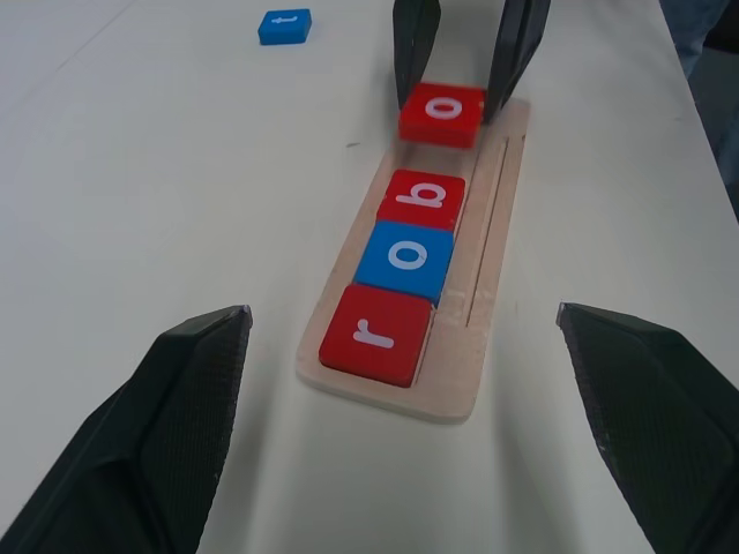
Q: Looking at this photo, what's the depth of point <543, 538>?
A: 83.9 cm
B: 21.1 cm
C: 10.6 cm
D: 42.1 cm
A: C: 10.6 cm
Q: If I'm looking through this camera, how far away is the wooden tray seen at <491, 237>?
A: 33.0 cm
B: 3.5 cm
C: 7.4 cm
D: 15.7 cm
A: D: 15.7 cm
Q: For my depth test, please say which of point <528, 294> and point <80, 84> is the farther object.
A: point <528, 294>
B: point <80, 84>
A: B: point <80, 84>
